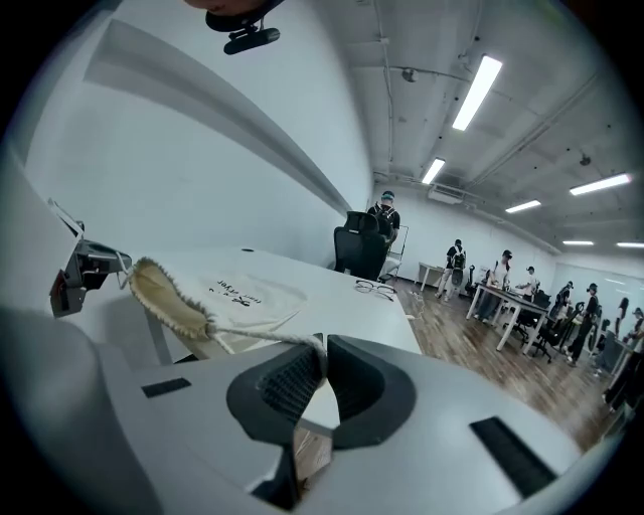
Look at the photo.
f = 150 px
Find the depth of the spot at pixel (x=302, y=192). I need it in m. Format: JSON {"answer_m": 1.41}
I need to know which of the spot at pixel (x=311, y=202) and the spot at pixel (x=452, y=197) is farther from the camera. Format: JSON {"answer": "spot at pixel (x=452, y=197)"}
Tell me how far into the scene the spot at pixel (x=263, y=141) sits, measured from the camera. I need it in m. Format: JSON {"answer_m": 0.80}
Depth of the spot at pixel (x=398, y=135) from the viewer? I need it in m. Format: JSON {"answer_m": 2.45}
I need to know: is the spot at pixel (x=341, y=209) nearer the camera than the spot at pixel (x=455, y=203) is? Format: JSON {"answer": true}
